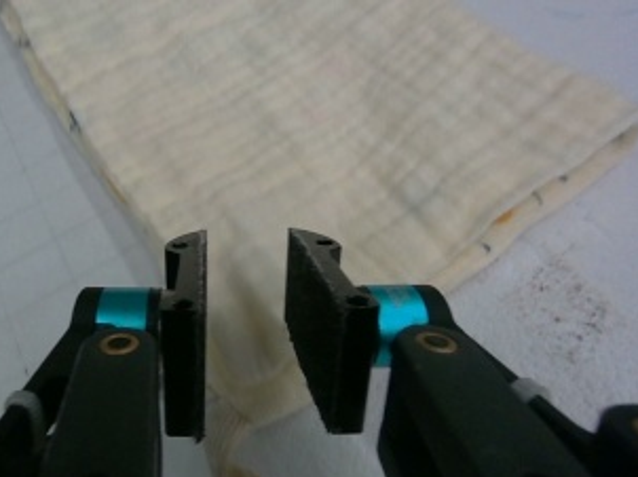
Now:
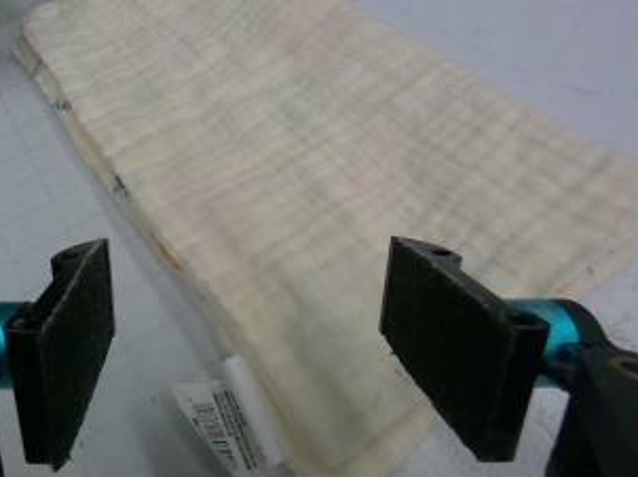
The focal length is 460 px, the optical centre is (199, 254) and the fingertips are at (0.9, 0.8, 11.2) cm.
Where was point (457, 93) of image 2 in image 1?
[422, 17]
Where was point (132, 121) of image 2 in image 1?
[90, 56]
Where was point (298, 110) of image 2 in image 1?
[260, 41]
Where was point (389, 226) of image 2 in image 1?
[339, 159]
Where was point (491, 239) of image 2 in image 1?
[437, 169]
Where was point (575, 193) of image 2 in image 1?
[529, 119]
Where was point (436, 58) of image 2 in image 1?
out of view
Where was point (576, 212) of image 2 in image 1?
[527, 139]
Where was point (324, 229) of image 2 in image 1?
[272, 160]
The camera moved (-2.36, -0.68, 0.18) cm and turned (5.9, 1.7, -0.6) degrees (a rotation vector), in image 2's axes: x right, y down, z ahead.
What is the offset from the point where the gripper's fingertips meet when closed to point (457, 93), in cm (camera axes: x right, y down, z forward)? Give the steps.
Same point in image 1: (422, 17)
Lens distortion: small
Without the rotation = (422, 17) rotated by (-5.9, -1.7, 0.6) degrees = (398, 79)
Parallax in x = 398 - 457 = -59 px
Pixels from centre = 398 - 199 = 199 px
Depth = (focal length * move right - pixels from centre * move ahead) / parallax = (460 * (-2.36) - 199 * 0.18) / (-59) = (-1085.6 - 35.82) / (-59) = -1121.42 / (-59) = 19.0 cm
Right of the camera ~ 10.8 cm
Down from the camera ~ -6.7 cm
Offset = (right, down, depth) - fingertips = (10.8, -6.7, 19.0) - (0.9, 0.8, 11.2) = (9.9, -7.5, 7.8) cm
If I closed now, would that point be between the fingertips? no
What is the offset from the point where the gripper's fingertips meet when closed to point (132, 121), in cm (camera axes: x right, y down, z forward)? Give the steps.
Same point in image 1: (90, 56)
Lens distortion: small
Without the rotation = (90, 56) rotated by (-5.9, -1.7, 0.6) degrees = (82, 108)
Parallax in x = 82 - 132 = -50 px
Pixels from centre = 82 - 199 = -117 px
Depth = (focal length * move right - pixels from centre * move ahead) / parallax = (460 * (-2.36) - (-117) * 0.18) / (-50) = (-1085.6 - (-21.06)) / (-50) = -1064.54 / (-50) = 21.3 cm
Right of the camera = (x - centre x) * depth / focal length = (132 - 199) * 21.3 / 460 = -3.1 cm
Down from the camera = (y - centre y) * depth / focal length = (121 - 254) * 21.3 / 460 = -6.2 cm
Offset = (right, down, depth) - fingertips = (-3.1, -6.2, 21.3) - (0.9, 0.8, 11.2) = (-4.0, -7.0, 10.1) cm
If I closed now, would that point be between the fingertips? no
